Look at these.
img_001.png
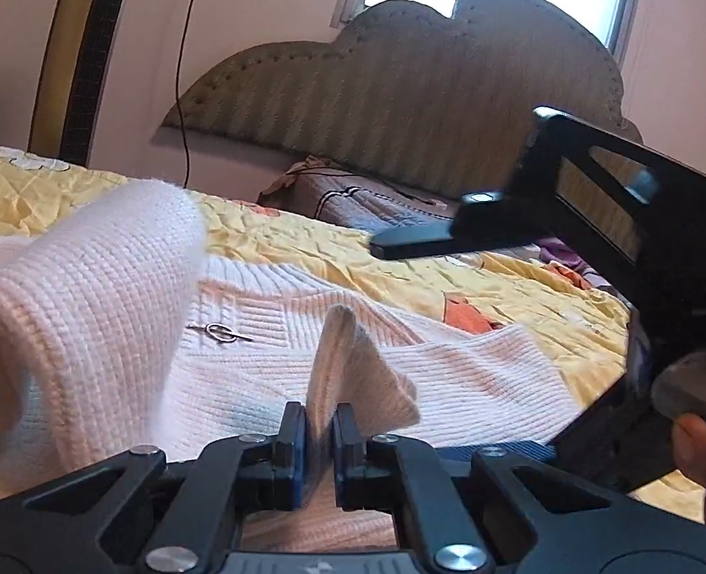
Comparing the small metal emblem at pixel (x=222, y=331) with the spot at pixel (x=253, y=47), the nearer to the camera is the small metal emblem at pixel (x=222, y=331).
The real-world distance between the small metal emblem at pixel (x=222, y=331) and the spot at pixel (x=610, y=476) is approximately 22 centimeters.
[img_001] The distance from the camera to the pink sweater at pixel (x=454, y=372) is 32 centimeters.
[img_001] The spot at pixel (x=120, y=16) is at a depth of 74 centimeters.
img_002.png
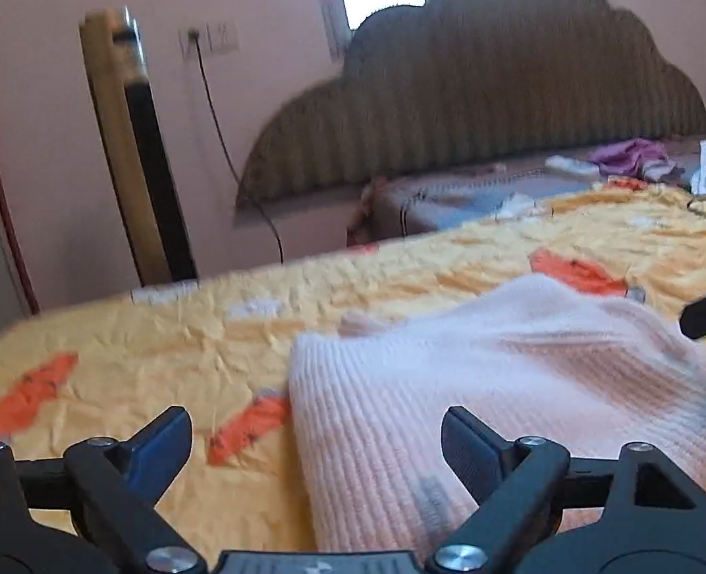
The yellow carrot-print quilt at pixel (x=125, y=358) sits 49 centimeters from the camera.
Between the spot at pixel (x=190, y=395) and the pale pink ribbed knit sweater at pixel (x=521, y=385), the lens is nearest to the pale pink ribbed knit sweater at pixel (x=521, y=385).
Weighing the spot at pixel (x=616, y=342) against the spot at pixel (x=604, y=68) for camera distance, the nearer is the spot at pixel (x=616, y=342).
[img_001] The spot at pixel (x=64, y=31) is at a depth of 68 centimeters.
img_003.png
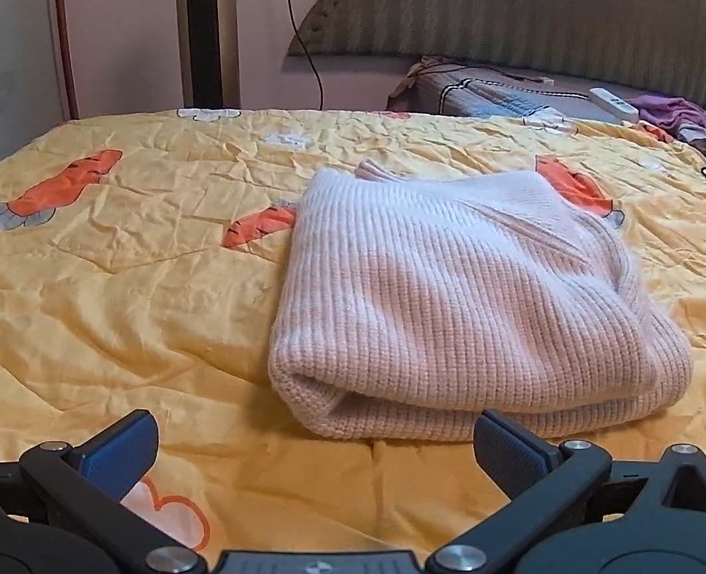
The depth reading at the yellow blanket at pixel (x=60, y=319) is 30 centimeters.
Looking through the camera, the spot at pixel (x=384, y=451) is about 24 centimeters away.
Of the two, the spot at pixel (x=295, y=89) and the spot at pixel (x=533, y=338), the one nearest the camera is the spot at pixel (x=533, y=338).
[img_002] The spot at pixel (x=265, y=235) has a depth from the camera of 147 centimeters.
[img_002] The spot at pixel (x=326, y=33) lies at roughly 139 centimeters from the camera.
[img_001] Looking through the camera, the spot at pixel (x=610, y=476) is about 17 centimeters away.
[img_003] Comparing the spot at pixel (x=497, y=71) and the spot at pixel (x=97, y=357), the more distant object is the spot at pixel (x=497, y=71).
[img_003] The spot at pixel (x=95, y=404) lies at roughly 24 centimeters from the camera.
